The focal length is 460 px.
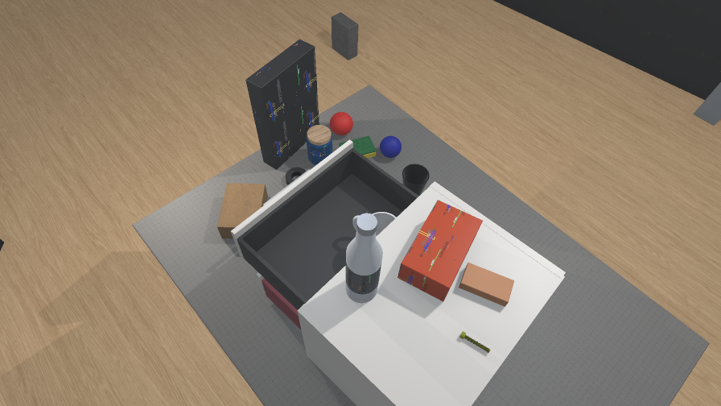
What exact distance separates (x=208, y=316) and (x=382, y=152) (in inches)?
26.18

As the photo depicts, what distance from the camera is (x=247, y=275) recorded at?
1.160 metres

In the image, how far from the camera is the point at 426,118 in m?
2.677

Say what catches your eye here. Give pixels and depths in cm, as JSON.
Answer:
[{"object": "bottle", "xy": [364, 261], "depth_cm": 71.3}, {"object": "cup", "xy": [415, 177], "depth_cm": 131.9}, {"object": "box", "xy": [439, 250], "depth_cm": 83.6}]

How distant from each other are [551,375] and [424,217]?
48.4 centimetres

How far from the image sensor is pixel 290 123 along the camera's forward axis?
1.293 meters

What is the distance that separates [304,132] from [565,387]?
3.152 ft

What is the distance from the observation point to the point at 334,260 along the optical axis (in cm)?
102.5

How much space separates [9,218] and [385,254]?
217.1cm

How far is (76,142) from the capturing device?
2.482 meters

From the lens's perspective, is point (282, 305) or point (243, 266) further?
point (243, 266)

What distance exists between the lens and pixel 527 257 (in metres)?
0.903

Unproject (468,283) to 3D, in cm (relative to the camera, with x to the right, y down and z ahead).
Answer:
(20.0, 14.8, 84.2)

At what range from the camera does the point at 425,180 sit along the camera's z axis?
1288 mm

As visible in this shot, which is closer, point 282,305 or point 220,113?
point 282,305

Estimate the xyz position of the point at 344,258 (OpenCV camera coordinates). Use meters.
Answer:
(-0.035, 0.125, 1.029)

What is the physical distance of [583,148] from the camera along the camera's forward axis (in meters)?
2.579

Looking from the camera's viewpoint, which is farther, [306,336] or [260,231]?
[260,231]
